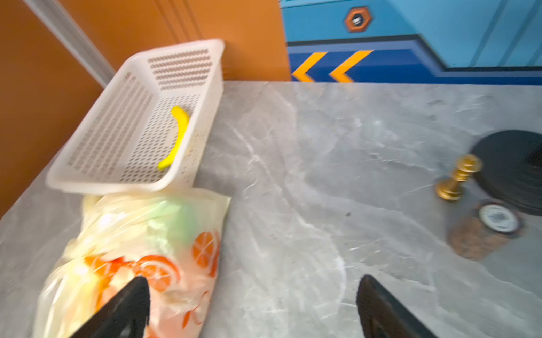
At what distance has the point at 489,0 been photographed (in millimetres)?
351

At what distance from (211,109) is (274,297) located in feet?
1.135

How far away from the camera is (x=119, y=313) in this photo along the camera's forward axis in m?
0.074

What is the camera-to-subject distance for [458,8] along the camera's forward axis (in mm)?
367

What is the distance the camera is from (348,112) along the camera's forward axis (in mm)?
454

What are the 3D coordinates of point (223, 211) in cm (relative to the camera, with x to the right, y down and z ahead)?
(-7.9, 6.4, 38.0)

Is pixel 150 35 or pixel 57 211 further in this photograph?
pixel 150 35

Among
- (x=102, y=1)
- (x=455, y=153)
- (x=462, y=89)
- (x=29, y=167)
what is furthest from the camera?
(x=29, y=167)

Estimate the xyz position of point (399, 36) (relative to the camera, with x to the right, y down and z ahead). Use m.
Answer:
(0.225, -0.219, 0.421)

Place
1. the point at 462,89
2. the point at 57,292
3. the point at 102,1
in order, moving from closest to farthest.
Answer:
the point at 57,292 < the point at 462,89 < the point at 102,1

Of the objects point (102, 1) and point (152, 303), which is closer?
point (152, 303)

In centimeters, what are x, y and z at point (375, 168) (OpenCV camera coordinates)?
(16.3, -0.2, 38.5)

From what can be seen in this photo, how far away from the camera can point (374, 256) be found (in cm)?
32.3

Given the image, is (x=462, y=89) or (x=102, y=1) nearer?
(x=462, y=89)

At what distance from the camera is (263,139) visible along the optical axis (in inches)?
18.20

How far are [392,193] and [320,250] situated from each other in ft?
0.433

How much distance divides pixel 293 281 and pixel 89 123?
0.478m

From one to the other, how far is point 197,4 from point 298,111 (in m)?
0.298

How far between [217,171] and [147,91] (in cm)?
33.2

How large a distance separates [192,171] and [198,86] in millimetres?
258

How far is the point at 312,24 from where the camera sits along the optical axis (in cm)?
44.1

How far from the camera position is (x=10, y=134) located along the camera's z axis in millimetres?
526

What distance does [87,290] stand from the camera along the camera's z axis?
249 millimetres
